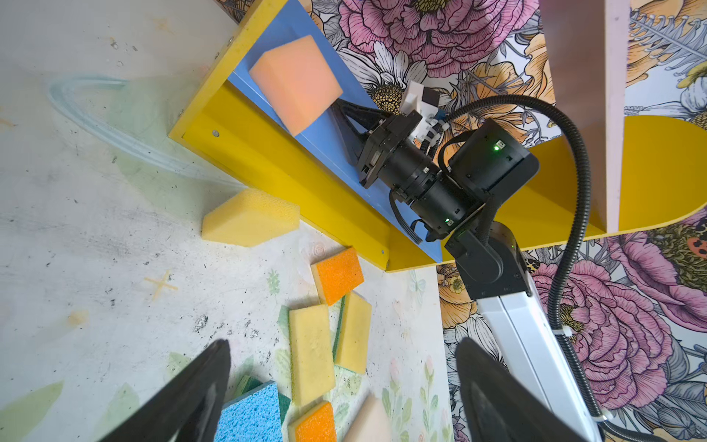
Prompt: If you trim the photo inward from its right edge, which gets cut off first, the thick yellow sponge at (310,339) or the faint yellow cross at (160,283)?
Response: The thick yellow sponge.

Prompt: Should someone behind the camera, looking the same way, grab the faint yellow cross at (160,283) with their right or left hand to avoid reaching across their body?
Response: Left.

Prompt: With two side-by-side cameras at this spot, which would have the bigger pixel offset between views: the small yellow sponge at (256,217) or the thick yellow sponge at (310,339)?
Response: The small yellow sponge.

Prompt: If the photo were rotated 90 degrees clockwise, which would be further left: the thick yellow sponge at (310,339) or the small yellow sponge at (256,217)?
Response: The thick yellow sponge.

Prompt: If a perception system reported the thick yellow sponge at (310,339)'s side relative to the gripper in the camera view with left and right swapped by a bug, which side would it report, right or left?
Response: Right.

